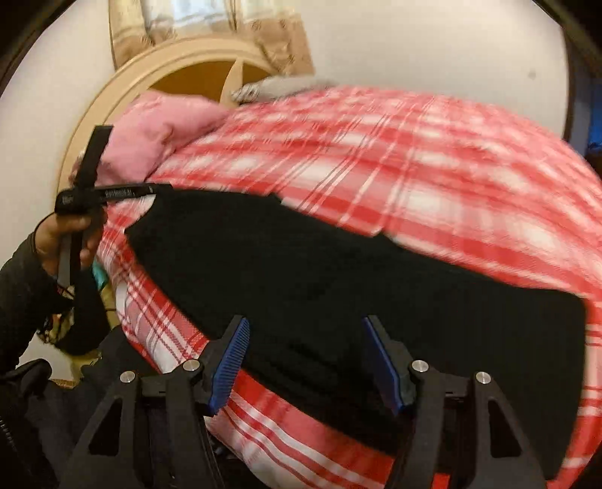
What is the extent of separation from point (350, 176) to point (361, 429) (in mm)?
301

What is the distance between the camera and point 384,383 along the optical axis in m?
0.076

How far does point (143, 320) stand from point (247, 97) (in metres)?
1.272

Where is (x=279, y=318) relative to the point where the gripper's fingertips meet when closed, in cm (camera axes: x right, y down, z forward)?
(-1.9, 0.9, 4.5)

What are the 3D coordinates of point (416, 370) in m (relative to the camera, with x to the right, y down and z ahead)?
(0.041, 0.040, 0.069)

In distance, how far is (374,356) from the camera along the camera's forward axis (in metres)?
0.091

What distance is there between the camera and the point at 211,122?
0.704 metres

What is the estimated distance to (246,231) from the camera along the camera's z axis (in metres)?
0.249

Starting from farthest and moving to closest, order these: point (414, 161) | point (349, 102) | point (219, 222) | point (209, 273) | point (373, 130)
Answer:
point (349, 102) → point (373, 130) → point (414, 161) → point (219, 222) → point (209, 273)

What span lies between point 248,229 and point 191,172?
0.315m

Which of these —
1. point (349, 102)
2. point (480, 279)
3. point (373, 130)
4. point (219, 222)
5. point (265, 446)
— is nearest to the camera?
point (265, 446)

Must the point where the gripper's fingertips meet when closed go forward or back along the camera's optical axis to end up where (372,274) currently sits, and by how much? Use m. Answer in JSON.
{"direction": "forward", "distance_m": 0.056}

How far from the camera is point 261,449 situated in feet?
0.379

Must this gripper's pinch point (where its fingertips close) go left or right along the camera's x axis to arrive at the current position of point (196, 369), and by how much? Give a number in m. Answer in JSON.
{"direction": "left", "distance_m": 0.040}

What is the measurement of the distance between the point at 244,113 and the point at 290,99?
231 millimetres

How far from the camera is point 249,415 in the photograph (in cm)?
13.2

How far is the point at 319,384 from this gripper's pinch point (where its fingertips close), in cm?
4.6

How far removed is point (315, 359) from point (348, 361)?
2.2cm

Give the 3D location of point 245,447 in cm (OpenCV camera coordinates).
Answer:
(-4.0, 13.3, 11.9)

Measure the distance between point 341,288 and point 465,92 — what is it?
7.202ft

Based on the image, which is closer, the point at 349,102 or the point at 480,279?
the point at 480,279

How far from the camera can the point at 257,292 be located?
19.5cm

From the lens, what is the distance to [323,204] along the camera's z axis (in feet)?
0.897

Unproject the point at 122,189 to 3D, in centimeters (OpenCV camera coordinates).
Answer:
(-21.9, -8.4, 20.8)

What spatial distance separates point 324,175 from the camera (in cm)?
32.1

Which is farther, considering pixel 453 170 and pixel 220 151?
pixel 220 151

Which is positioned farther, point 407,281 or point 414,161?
point 414,161
